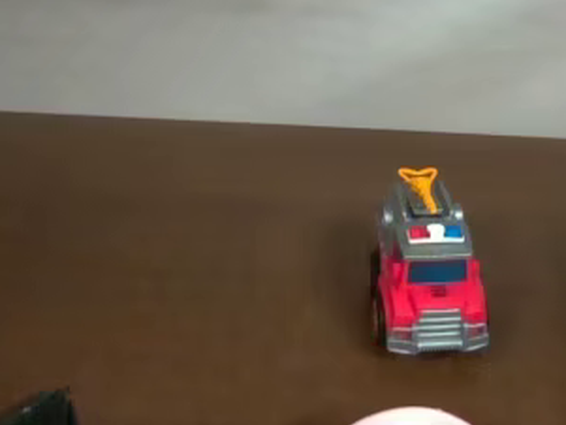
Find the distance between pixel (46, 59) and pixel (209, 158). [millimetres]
224
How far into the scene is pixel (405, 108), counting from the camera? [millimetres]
604
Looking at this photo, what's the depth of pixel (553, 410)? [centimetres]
29.8
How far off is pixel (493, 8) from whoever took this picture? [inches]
21.1
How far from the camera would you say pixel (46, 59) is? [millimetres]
664
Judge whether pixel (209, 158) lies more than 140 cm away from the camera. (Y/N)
N
